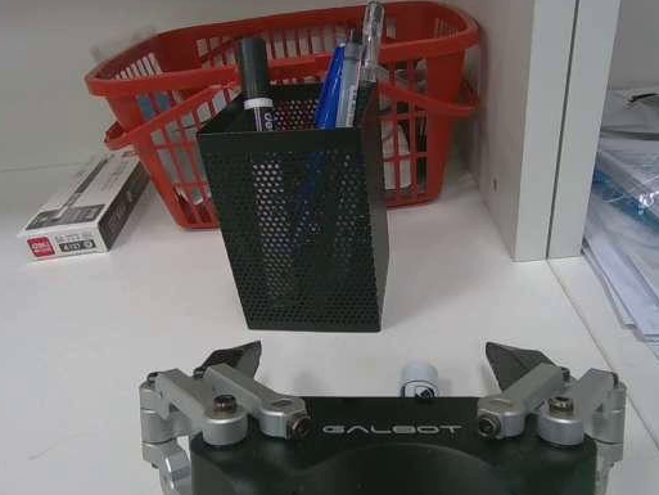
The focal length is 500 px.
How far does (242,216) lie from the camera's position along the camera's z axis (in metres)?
0.233

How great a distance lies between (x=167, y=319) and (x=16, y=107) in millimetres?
340

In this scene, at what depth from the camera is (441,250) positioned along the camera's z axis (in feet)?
1.022

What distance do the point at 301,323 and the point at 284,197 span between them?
73 mm

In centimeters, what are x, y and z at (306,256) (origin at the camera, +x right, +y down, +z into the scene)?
(-1.1, 0.4, 24.0)

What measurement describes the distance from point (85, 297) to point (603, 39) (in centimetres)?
31.8

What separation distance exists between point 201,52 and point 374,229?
289 millimetres

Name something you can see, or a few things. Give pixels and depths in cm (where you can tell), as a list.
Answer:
- black marker (252, 77): 25.6 cm
- black mesh pen holder (299, 220)

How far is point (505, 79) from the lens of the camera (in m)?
0.271

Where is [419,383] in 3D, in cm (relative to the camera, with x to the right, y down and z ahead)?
(3.7, 5.6, 20.8)

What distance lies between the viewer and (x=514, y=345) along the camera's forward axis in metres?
0.238

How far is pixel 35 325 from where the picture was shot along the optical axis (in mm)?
300

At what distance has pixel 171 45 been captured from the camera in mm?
425

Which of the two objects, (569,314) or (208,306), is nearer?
(569,314)

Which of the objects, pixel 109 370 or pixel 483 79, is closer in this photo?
pixel 109 370

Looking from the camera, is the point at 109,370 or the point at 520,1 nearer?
the point at 520,1

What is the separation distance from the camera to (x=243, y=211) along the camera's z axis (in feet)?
0.761

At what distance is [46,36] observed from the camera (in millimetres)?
454
